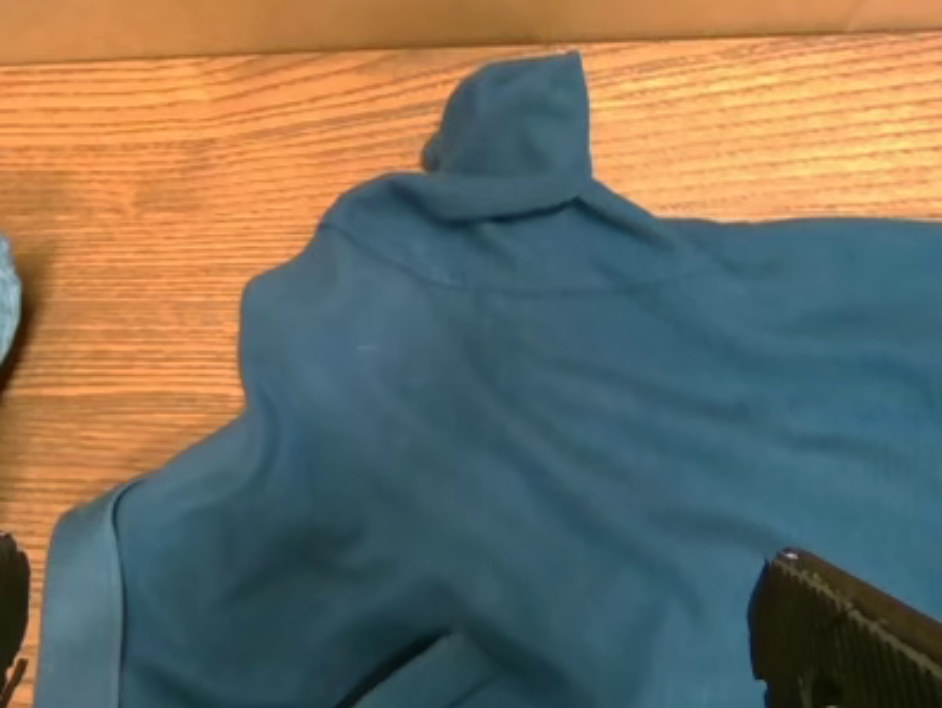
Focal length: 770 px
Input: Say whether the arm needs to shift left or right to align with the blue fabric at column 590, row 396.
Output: right
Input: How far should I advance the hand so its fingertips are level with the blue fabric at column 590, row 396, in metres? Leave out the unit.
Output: 0.183
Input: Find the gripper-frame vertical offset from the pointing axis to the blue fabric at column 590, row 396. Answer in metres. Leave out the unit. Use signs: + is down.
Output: 0.092
